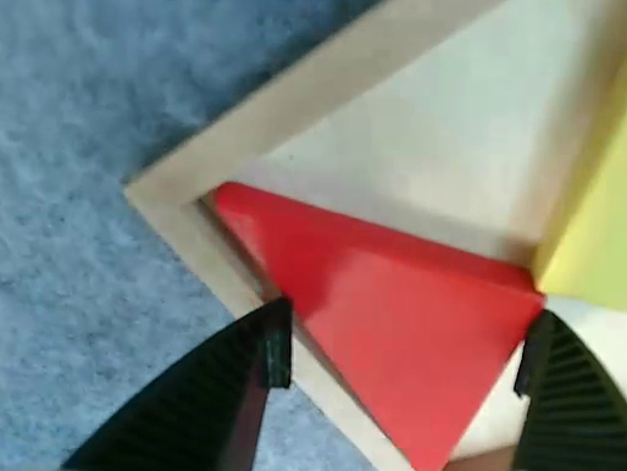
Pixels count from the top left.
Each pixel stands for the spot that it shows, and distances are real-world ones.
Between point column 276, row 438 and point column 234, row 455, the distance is 7 cm.
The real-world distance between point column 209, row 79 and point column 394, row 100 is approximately 4 cm.
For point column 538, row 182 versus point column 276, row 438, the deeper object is point column 276, row 438.
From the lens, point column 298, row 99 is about 10 cm away.
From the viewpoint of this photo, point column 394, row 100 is 10 cm away.
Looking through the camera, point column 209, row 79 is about 10 cm away.
